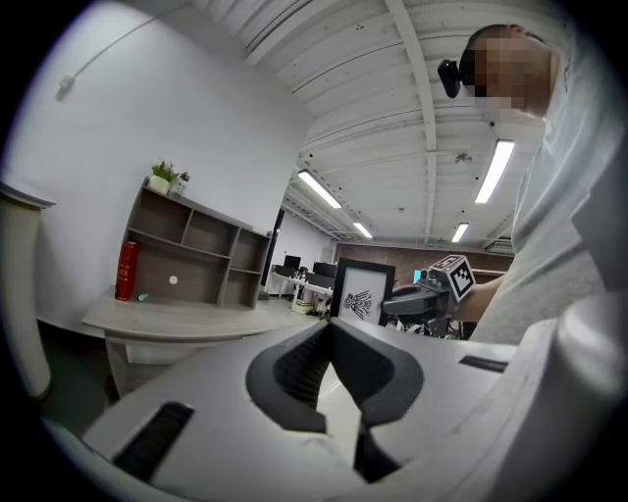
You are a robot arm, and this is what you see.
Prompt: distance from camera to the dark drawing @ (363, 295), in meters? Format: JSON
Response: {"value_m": 0.253}

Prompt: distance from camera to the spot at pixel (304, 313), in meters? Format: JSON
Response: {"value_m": 3.476}

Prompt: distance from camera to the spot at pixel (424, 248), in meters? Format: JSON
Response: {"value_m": 4.316}

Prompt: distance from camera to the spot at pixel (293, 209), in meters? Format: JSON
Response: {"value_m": 4.100}

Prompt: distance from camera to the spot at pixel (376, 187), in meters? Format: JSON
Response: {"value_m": 2.646}

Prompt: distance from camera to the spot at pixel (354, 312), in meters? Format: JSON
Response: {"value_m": 0.253}

